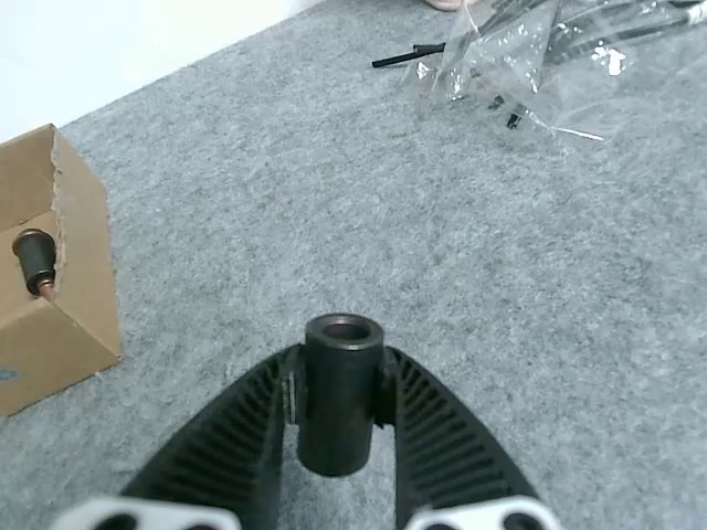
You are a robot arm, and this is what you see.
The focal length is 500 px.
Prompt: Does the dark sleeve at pixel (339,407) measure wider than 3 centimetres across?
Response: no

Prompt: For this image, determine the depth of the dark sleeve at pixel (339,407).
Response: Maybe 12 centimetres.

Prompt: What would a ruler say the dark sleeve at pixel (339,407) is, lengthwise?
Response: I make the dark sleeve at pixel (339,407) about 4 centimetres.

